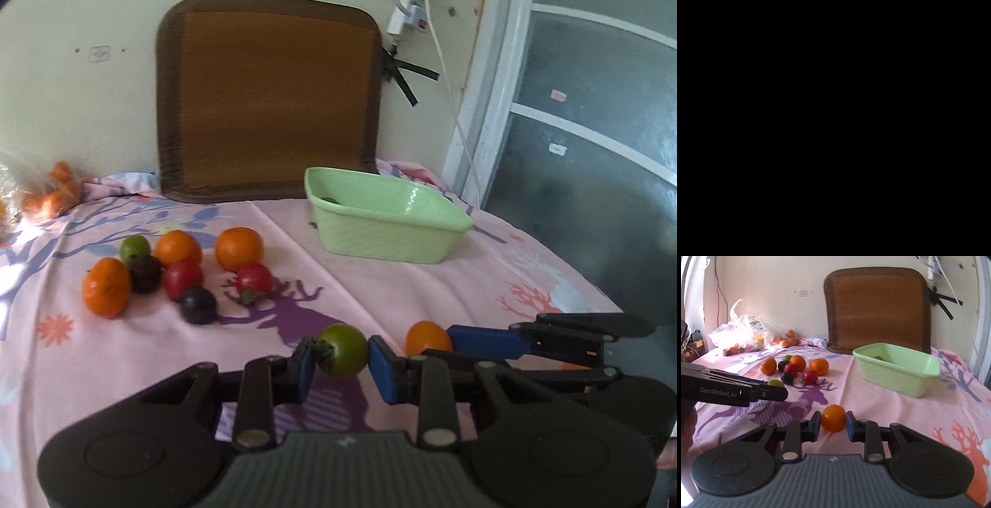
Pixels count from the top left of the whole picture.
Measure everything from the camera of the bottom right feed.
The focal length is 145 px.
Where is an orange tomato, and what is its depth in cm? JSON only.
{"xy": [833, 418], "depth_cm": 13.2}
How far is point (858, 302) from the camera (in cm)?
44.8
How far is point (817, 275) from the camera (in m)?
0.446
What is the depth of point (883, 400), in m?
0.219
